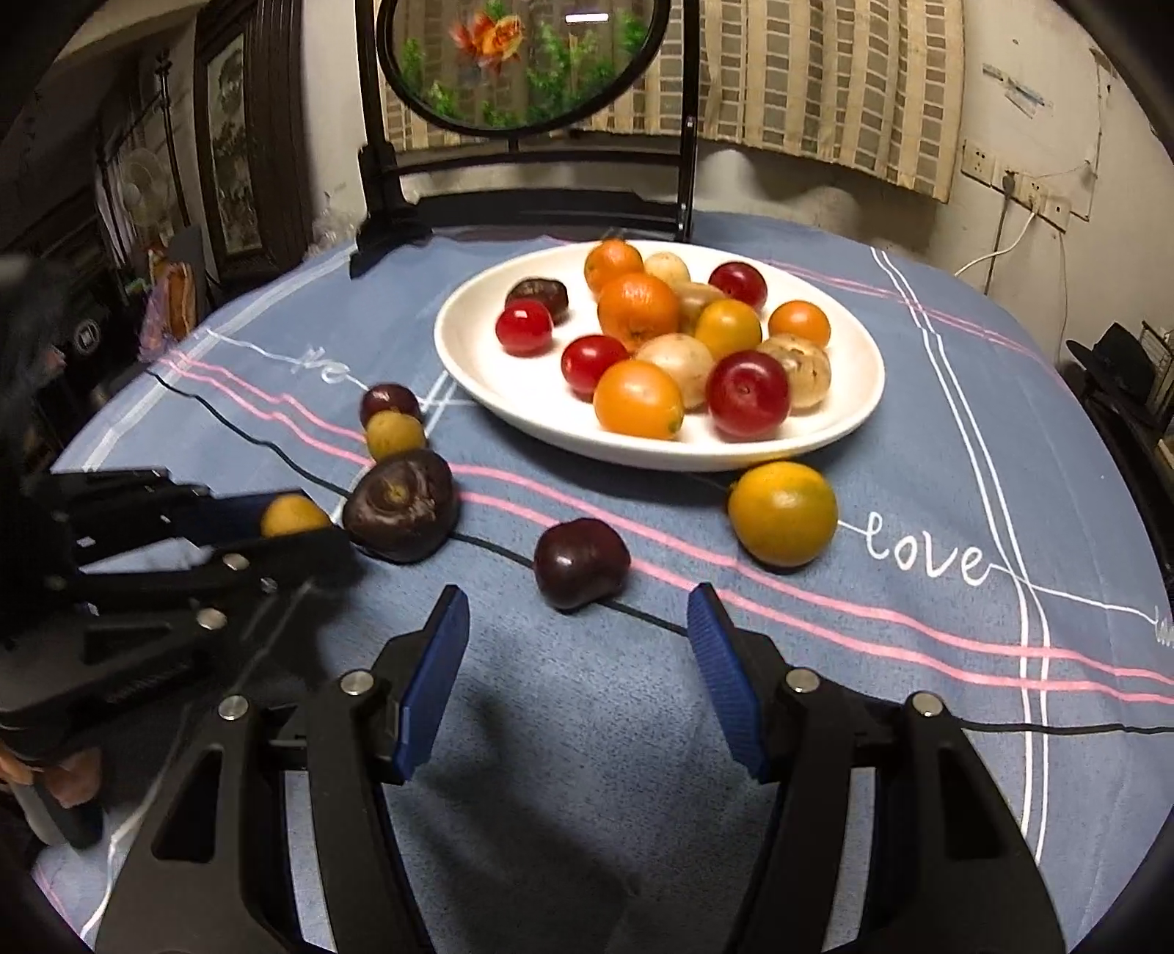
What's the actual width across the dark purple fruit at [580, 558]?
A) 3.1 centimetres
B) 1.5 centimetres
A
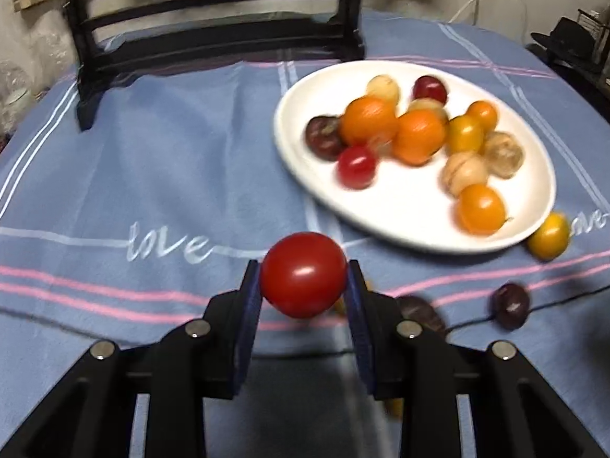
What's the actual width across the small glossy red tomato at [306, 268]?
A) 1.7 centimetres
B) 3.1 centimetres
B
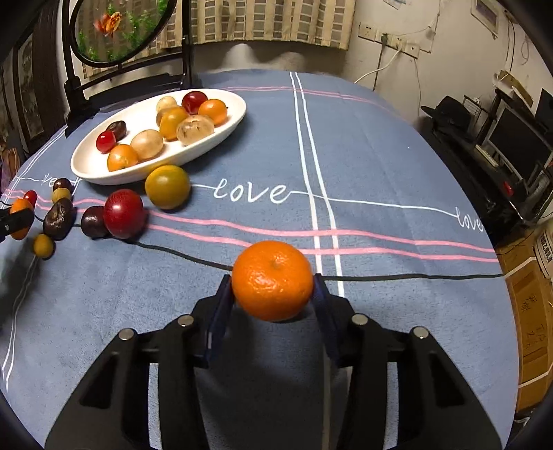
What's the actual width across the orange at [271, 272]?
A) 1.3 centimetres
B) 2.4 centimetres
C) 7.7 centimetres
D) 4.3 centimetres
D
